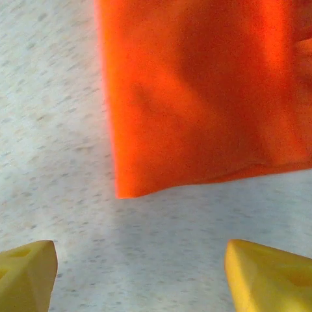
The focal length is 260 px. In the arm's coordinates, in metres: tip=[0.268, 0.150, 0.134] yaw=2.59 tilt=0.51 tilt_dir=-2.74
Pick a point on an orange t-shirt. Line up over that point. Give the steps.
Orange t-shirt: at (214, 91)
Spot straight below the gripper: (94, 194)
Gap right in the image ≈ 0.098 m
Gap up in the image ≈ 0.083 m
Image right, in the arm's axes = (cos(yaw), sin(yaw)) = (cos(2.59), sin(2.59)) = (-0.852, 0.524)
Image up, in the arm's axes = (-sin(yaw), cos(yaw)) = (-0.524, -0.852)
Move = gap right × image right + gap up × image up = 0.098 × (-0.852, 0.524) + 0.083 × (-0.524, -0.852) = (-0.127, -0.019) m
New position = tip + move = (0.268, 0.150) + (-0.127, -0.019) = (0.141, 0.131) m
Length of the move = √((-0.127)² + (-0.019)²) = 0.128 m
Lined up before the move (within 0.02 m)? 0.128 ≥ 0.02, so no
